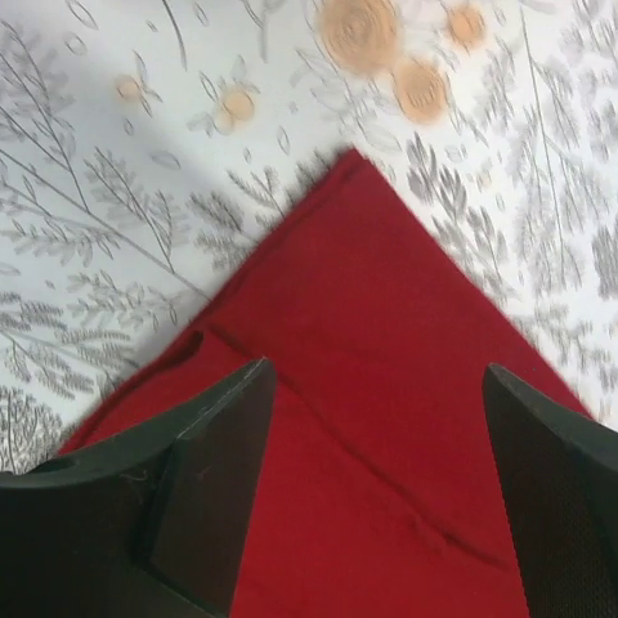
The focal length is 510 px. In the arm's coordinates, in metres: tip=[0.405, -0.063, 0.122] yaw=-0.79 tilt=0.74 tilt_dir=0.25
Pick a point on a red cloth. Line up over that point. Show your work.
Red cloth: pixel (379, 518)
Spot straight below the gripper: (285, 301)
Gap right in the picture ≈ 0.049 m
Gap up in the picture ≈ -0.135 m
Picture right, in the arm's axes = (cos(yaw), sin(yaw)) = (cos(-0.79), sin(-0.79)) = (0.704, -0.710)
Picture up, in the arm's axes = (-sin(yaw), cos(yaw)) = (0.710, 0.704)
Move = gap right · picture right + gap up · picture up = 0.049 · (0.704, -0.710) + (-0.135) · (0.710, 0.704) = (-0.061, -0.130) m
New position = tip + move = (0.405, -0.063) + (-0.061, -0.130) = (0.344, -0.193) m
Distance to move = √((-0.061)² + (-0.130)²) = 0.144 m
Lined up to begin with (within 0.02 m)? 0.144 ≥ 0.02, so no
